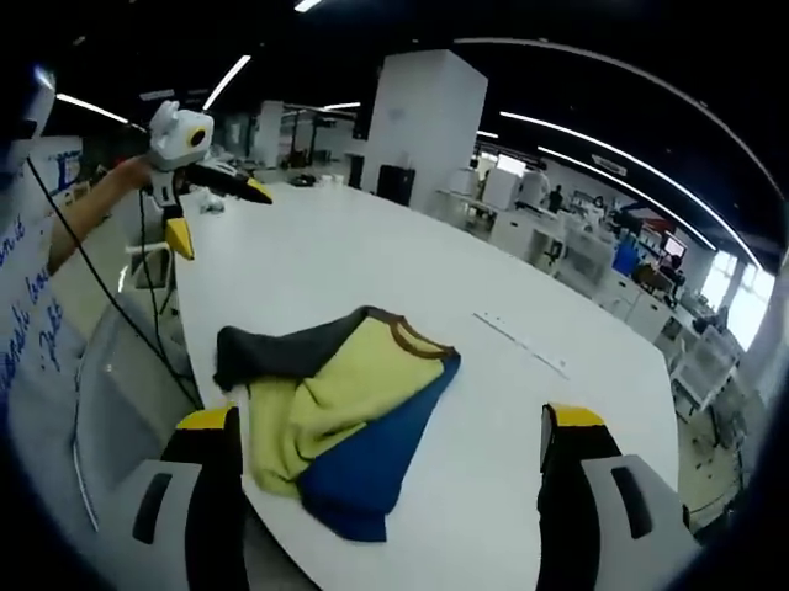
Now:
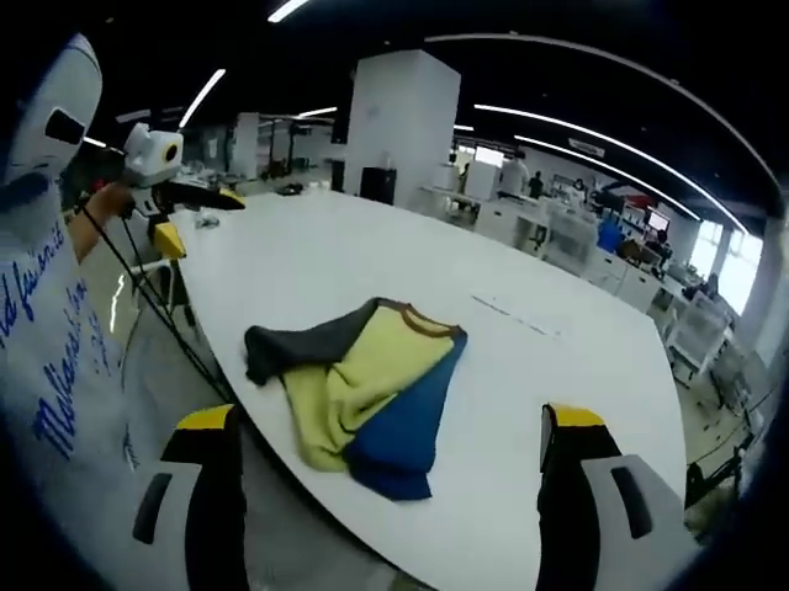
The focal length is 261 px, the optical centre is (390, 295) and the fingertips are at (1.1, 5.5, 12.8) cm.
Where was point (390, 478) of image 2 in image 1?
[343, 516]
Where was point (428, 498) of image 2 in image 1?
[383, 542]
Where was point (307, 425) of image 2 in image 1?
[263, 444]
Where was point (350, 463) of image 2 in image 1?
[303, 493]
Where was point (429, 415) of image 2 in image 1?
[401, 450]
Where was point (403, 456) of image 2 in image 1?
[362, 493]
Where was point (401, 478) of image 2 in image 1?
[355, 517]
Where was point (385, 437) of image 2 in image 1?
[345, 471]
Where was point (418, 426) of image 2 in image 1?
[385, 461]
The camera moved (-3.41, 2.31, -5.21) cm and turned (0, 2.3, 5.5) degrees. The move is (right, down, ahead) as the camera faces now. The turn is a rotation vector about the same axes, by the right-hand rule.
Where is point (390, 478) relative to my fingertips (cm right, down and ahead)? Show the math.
Same point in image 1: (343, 516)
Lens distortion: too large to triangulate
Estimated depth ≈ 24.6 cm
Right of the camera ≈ -0.1 cm
Down from the camera ≈ 21.1 cm
From the fingertips = (right, down, depth) − fingertips = (-0.1, 21.1, 24.6) − (1.1, 5.5, 12.8) = (-1.2, 15.6, 11.8) cm
Between the fingers? no
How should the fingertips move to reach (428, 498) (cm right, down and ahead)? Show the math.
Same point in image 1: (383, 542)
Lens distortion: too large to triangulate
Estimated depth ≈ 23.4 cm
Right of the camera ≈ 4.4 cm
Down from the camera ≈ 23.8 cm
From the fingertips = (right, down, depth) − fingertips = (4.4, 23.8, 23.4) − (1.1, 5.5, 12.8) = (3.3, 18.3, 10.6) cm
Between the fingers? no
